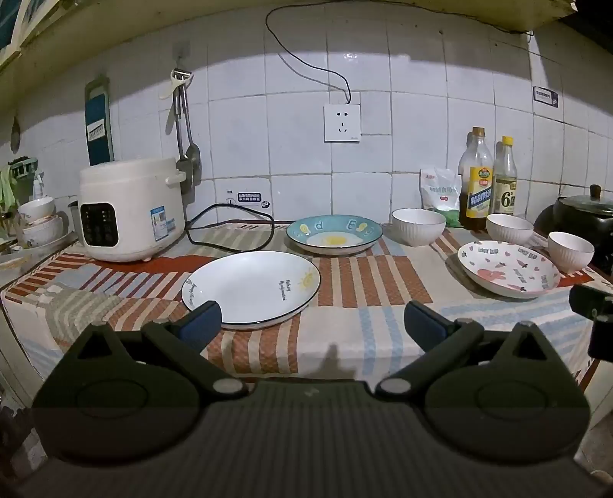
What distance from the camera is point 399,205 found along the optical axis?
2.312ft

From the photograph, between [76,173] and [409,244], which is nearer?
[409,244]

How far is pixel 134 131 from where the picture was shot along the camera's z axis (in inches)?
25.86

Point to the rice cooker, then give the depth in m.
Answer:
(130, 209), 0.464 m

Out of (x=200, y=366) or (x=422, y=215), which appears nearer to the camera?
(x=200, y=366)

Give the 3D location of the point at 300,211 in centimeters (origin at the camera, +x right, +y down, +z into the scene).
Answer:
(-2.4, -6.3, 72.3)

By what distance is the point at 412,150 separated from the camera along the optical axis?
0.655 m

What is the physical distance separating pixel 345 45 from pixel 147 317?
0.690m

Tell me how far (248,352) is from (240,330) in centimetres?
3.3

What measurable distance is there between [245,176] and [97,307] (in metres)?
0.468

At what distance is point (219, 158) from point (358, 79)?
0.393 m

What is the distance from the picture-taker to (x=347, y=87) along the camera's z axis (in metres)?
0.611

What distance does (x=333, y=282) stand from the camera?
1.456ft

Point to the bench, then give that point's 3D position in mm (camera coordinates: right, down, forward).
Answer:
[345,356], at (41, 137, 304)

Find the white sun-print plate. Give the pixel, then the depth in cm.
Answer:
(251, 289), 42.7 cm

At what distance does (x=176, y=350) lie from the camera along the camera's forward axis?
7.4cm

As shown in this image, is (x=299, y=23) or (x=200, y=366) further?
(x=299, y=23)

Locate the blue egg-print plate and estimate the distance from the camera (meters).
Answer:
(334, 235), 0.625 meters

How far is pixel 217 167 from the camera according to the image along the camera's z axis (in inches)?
27.18

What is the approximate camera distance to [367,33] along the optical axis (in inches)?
21.88

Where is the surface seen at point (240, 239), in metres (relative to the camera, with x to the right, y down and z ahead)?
(-0.154, 0.006, 0.626)
